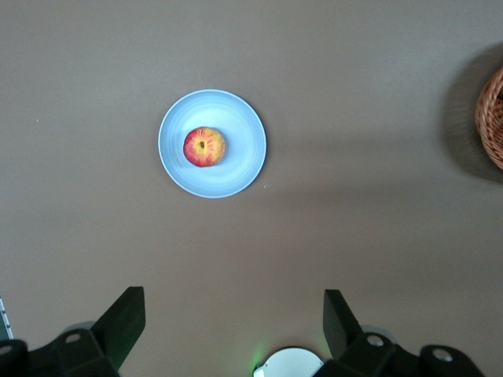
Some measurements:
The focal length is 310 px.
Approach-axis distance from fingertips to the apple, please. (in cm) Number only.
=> 36.9
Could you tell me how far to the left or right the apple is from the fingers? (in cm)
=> 7.3 to the left
